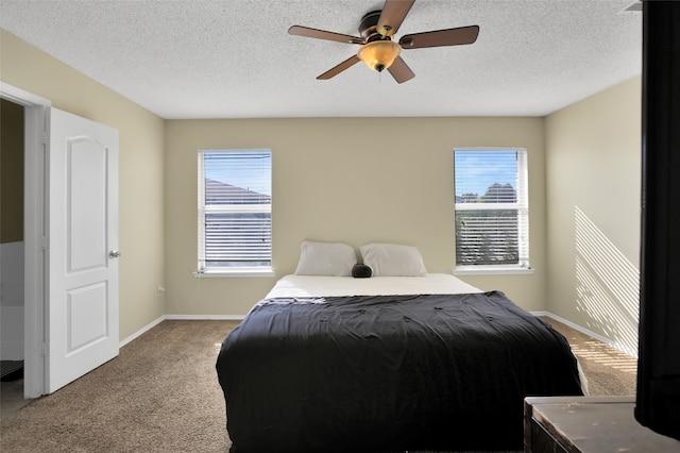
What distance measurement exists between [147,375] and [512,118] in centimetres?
493

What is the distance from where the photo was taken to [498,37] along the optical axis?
2.46 m

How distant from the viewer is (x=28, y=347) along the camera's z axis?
99.2 inches

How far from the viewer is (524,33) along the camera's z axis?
2410mm

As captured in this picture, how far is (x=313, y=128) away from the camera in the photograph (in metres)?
4.34

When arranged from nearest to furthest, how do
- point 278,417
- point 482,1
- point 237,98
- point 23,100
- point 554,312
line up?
point 278,417 < point 482,1 < point 23,100 < point 237,98 < point 554,312

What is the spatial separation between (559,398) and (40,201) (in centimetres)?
333

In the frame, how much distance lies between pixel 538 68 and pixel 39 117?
410 cm

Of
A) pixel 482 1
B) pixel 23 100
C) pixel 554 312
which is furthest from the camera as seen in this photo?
pixel 554 312

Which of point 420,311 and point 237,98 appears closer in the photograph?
point 420,311

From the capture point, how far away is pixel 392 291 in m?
3.05

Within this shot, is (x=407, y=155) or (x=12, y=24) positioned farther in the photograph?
(x=407, y=155)

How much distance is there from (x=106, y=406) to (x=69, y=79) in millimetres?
2666

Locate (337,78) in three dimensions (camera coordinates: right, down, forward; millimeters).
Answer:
(-25, -1373, 3111)

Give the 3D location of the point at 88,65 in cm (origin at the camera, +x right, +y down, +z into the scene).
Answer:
(-213, -137, 285)

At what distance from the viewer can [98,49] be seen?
2.59 meters

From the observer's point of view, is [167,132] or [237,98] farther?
[167,132]

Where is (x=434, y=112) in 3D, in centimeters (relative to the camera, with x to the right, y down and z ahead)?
(116, -141, 413)

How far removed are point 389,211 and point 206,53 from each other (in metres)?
2.66

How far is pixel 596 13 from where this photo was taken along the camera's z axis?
2.18m

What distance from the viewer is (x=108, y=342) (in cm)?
310

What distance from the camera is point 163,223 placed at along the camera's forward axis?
14.3 feet

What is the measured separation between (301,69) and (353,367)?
2447 millimetres
